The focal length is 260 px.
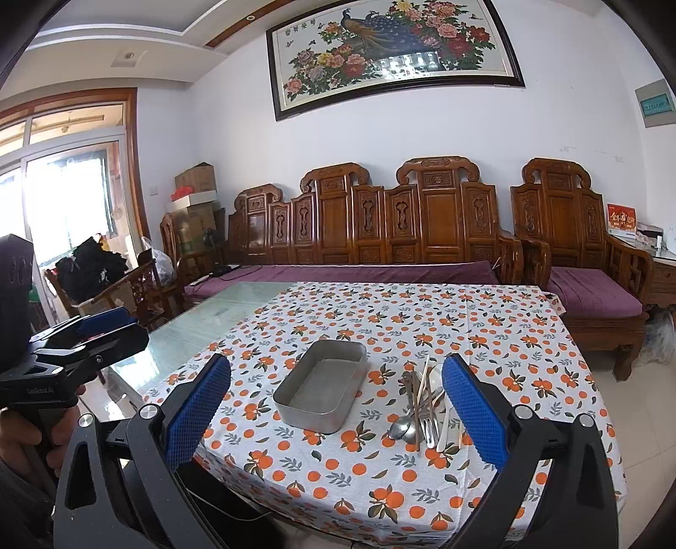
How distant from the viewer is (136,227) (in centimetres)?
188.3

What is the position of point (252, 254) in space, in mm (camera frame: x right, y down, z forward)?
(-720, -264, 2123)

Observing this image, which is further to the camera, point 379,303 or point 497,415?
point 379,303

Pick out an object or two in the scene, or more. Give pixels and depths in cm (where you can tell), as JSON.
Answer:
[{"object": "balcony window", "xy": [62, 211]}, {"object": "bench", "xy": [338, 274], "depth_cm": 153.7}]

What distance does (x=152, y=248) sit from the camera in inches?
75.02

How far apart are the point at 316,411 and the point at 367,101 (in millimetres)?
1791

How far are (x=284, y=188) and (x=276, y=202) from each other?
0.125 m

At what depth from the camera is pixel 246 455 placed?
13.65 inches

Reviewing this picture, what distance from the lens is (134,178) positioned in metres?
1.701

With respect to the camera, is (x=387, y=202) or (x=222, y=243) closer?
(x=387, y=202)

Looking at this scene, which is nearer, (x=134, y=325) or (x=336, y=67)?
(x=134, y=325)

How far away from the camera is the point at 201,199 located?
1.998 m

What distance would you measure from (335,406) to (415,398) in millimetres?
148

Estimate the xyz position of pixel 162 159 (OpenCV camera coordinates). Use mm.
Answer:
(-1725, -1241, 1920)

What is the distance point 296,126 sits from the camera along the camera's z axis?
1.693 m

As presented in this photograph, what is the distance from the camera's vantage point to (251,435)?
391 mm

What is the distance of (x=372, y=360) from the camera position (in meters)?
0.564

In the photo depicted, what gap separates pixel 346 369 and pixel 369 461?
238mm
